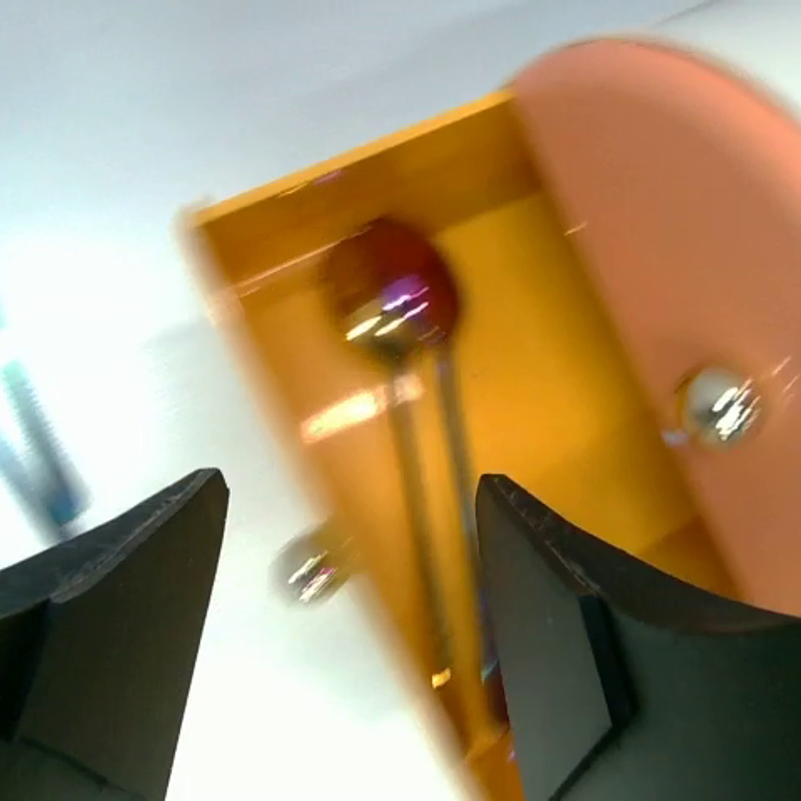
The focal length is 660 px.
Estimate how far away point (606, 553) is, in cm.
9.5
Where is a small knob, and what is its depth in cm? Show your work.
Pixel: (720, 404)
Opposite edges: (719, 367), (719, 448)
Span in pixels = 448 - 367 = 81 px
Real span ≈ 2.1 cm
Distance = focal length × real span / span in pixels = 660 × 2.1 / 81 = 17.1 cm
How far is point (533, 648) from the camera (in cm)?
10.0
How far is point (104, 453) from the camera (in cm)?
32.3
